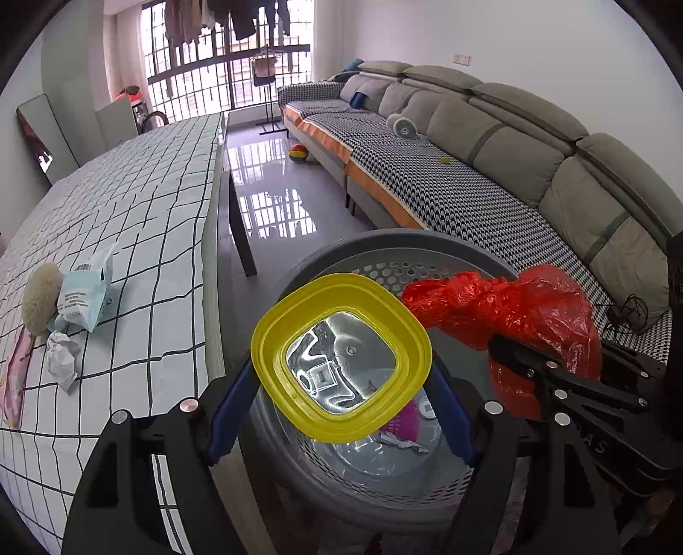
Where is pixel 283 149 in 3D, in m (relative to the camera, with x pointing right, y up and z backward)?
(-0.576, 1.342, -2.277)

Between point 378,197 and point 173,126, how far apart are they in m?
0.823

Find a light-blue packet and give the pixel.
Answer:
(86, 295)

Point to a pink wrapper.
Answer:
[15, 380]

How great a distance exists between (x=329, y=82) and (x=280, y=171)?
1265mm

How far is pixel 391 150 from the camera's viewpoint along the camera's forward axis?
1.071 metres

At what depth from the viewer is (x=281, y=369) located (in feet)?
0.348

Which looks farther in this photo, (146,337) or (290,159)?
(290,159)

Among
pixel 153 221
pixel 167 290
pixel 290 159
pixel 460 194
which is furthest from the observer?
pixel 290 159

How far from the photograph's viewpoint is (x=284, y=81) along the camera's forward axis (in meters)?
2.829

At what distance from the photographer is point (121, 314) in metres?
0.152

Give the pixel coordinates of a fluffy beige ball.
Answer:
(41, 299)

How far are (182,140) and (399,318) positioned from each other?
61.8cm

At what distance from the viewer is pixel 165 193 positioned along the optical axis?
0.889 feet

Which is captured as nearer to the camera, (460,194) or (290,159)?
(460,194)

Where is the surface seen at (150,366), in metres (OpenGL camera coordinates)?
(-0.121, -0.051, -0.128)

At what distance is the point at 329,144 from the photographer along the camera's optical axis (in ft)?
4.296

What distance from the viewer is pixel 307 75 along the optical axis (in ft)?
9.361

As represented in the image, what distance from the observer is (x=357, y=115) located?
5.409 ft

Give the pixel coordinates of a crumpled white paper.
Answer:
(62, 359)

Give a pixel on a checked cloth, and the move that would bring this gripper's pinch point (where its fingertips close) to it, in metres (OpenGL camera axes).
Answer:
[141, 205], offset (-0.261, 0.140, -0.125)

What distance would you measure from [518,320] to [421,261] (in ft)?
0.501

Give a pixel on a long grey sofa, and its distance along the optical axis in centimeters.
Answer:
[491, 179], 102.0 centimeters
